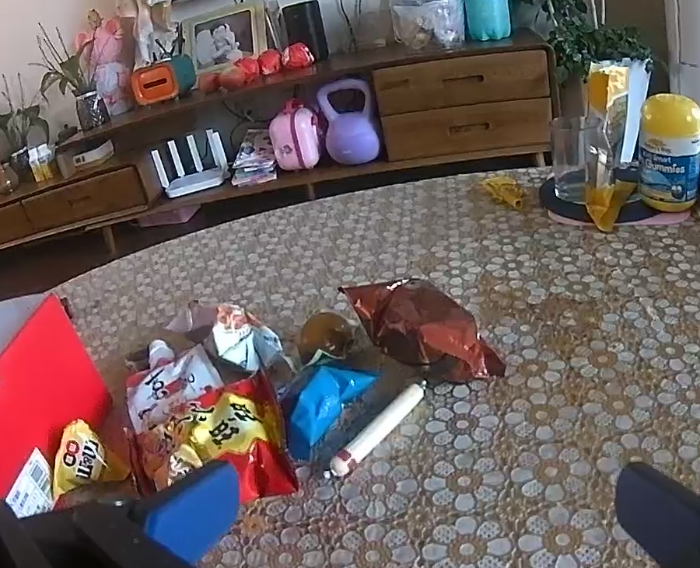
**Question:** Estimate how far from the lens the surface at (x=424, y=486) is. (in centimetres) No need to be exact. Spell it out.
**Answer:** Thirty-one centimetres

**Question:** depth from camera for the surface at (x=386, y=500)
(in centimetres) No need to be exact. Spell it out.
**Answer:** Thirty-one centimetres

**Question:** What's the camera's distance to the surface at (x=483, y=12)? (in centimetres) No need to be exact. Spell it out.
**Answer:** One hundred fifty-four centimetres

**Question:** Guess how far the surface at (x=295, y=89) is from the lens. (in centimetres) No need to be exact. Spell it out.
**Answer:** One hundred seventy-nine centimetres

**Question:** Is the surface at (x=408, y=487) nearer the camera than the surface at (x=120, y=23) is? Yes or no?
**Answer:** Yes

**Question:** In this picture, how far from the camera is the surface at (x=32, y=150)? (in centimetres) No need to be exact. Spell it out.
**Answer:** Two hundred one centimetres

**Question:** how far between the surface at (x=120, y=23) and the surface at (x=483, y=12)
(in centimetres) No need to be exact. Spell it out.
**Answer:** One hundred twenty-nine centimetres

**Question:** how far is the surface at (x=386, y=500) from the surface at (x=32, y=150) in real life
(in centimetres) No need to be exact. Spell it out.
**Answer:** Two hundred twenty-three centimetres

